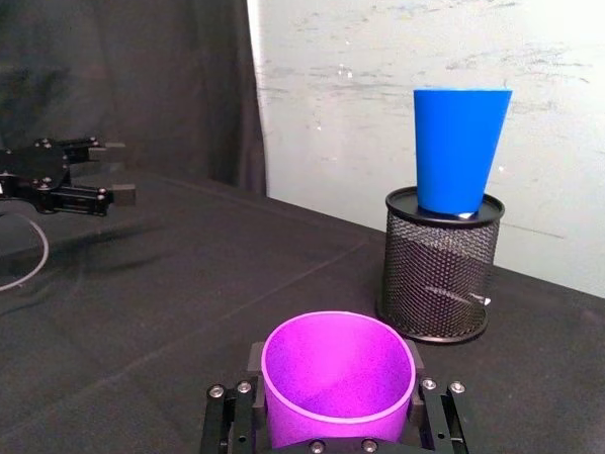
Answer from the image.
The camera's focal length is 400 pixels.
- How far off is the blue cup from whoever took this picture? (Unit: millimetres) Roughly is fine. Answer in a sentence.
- Relative to the camera, the blue cup sits at a depth of 259 millimeters.
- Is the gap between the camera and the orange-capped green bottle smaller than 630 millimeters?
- I don't see the orange-capped green bottle anywhere in the frame.
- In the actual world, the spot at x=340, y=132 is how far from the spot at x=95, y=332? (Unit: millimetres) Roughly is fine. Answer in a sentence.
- The actual distance between the spot at x=340, y=132 and the spot at x=95, y=332 is close to 680 millimeters.
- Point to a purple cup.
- x=337, y=384
